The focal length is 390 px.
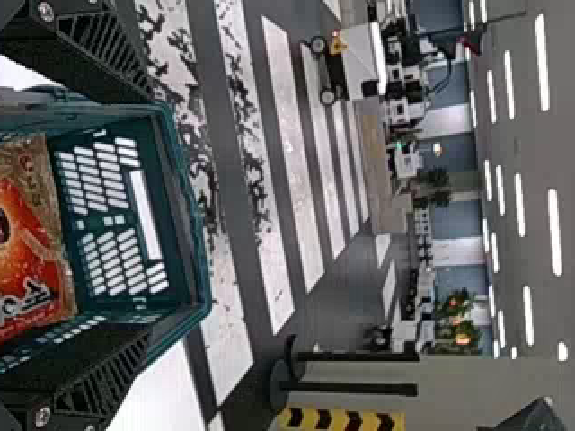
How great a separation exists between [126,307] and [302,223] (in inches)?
116.89

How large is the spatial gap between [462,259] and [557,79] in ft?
31.65

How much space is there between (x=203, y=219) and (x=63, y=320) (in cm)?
162.9

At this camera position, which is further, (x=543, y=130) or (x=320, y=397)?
(x=543, y=130)

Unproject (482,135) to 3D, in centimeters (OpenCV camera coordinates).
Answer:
(600.2, -246.6, 1176.5)

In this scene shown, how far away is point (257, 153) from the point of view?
2.66 meters

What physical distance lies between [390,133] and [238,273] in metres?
8.14

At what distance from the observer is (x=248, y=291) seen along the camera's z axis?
7.663 feet

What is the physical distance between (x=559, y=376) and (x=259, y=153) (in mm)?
2422

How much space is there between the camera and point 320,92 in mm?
4308

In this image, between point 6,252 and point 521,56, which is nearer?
point 6,252

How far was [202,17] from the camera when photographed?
7.095 feet

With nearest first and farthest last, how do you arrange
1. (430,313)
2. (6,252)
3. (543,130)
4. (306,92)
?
(6,252) → (306,92) → (543,130) → (430,313)

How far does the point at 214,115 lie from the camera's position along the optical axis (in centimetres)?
217.8

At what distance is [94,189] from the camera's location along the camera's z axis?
15.33 inches

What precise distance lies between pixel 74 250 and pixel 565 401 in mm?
2771

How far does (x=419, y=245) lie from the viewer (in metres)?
13.61

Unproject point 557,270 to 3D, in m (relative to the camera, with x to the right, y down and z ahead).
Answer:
(3.948, 0.802, 5.537)

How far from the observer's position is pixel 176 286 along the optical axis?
0.38 m

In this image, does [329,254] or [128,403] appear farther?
[329,254]

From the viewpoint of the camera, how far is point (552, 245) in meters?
5.64

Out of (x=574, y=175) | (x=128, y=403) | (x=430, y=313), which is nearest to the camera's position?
(x=128, y=403)

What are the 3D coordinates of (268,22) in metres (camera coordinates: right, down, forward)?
(-0.149, -1.546, 3.098)
